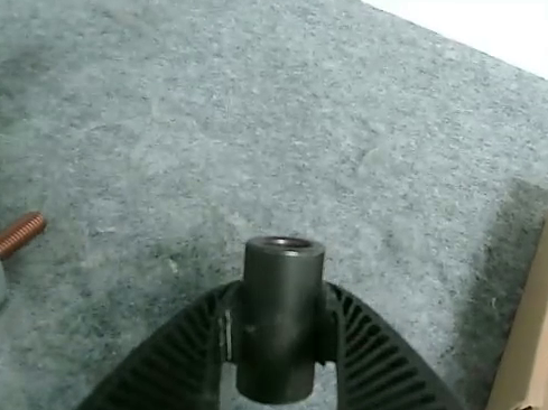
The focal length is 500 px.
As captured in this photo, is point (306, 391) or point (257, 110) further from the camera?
point (257, 110)

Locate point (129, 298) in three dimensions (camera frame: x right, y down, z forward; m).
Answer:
(-0.058, 0.037, 0.207)

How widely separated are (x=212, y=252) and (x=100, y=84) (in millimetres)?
134

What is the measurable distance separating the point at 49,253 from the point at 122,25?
18.8 centimetres

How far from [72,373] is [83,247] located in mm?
56

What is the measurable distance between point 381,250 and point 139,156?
13.1 centimetres

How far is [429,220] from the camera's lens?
26.3 centimetres

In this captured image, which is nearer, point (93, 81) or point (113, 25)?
point (93, 81)

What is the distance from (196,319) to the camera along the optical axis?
4.38 inches

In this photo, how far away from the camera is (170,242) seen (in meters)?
0.228

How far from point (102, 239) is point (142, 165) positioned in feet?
0.161

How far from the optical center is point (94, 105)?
0.283 metres

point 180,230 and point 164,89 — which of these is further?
point 164,89

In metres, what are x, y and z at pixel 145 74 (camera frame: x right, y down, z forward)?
(-0.077, -0.079, 0.310)

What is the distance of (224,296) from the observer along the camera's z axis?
0.402 feet

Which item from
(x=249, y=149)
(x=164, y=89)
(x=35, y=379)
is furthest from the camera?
(x=164, y=89)

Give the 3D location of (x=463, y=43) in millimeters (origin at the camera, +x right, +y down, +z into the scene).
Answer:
(155, -133, 405)

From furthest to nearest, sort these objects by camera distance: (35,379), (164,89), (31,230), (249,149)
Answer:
(164,89) > (249,149) > (31,230) > (35,379)

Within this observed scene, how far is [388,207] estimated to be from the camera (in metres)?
0.264

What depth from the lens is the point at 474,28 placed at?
39.5cm

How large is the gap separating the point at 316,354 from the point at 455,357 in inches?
4.32

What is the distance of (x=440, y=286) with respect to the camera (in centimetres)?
23.4

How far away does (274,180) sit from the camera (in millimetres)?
265
